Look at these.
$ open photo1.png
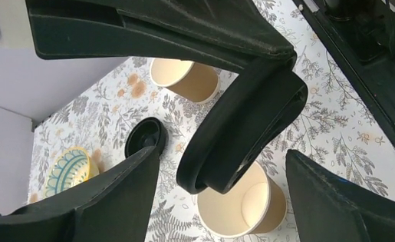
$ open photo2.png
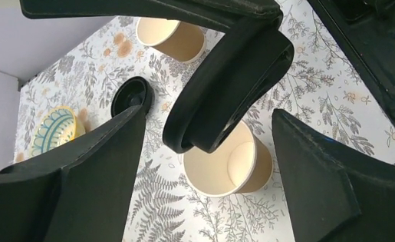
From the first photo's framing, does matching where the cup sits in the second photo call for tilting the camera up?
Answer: no
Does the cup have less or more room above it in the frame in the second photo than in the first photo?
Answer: less
